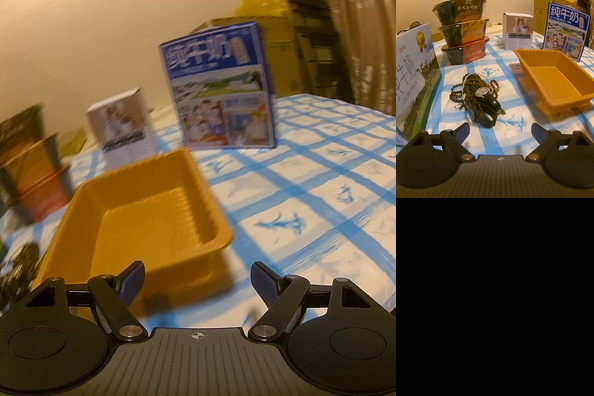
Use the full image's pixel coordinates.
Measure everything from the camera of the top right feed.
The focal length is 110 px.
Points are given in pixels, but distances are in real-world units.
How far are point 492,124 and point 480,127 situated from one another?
0.090ft

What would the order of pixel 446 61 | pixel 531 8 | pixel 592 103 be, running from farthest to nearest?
1. pixel 531 8
2. pixel 446 61
3. pixel 592 103

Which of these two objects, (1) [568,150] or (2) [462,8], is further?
(2) [462,8]

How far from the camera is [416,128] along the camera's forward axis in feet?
0.62

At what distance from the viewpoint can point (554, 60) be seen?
0.39 metres

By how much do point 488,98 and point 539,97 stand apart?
0.420 feet

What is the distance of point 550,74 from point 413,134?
17.12 inches

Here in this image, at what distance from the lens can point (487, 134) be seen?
0.712 ft

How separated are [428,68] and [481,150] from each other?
0.826ft

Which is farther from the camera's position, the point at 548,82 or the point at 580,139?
the point at 548,82

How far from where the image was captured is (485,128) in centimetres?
22.7

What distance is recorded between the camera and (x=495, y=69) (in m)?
0.39

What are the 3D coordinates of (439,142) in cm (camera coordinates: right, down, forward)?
(-4.8, 3.7, 8.5)

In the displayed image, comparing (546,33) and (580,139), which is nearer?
(580,139)

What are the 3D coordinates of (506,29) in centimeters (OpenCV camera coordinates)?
(5.0, -32.1, 45.0)

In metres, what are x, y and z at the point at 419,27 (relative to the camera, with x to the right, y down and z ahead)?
(-0.196, -0.178, 0.196)

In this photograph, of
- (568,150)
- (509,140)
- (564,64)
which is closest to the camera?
(568,150)

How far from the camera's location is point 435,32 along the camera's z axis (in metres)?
0.73

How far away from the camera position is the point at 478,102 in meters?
0.25

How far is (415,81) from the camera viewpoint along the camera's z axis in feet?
0.67

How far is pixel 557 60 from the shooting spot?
1.263 feet

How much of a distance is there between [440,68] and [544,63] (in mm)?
410

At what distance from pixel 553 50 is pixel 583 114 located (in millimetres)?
270
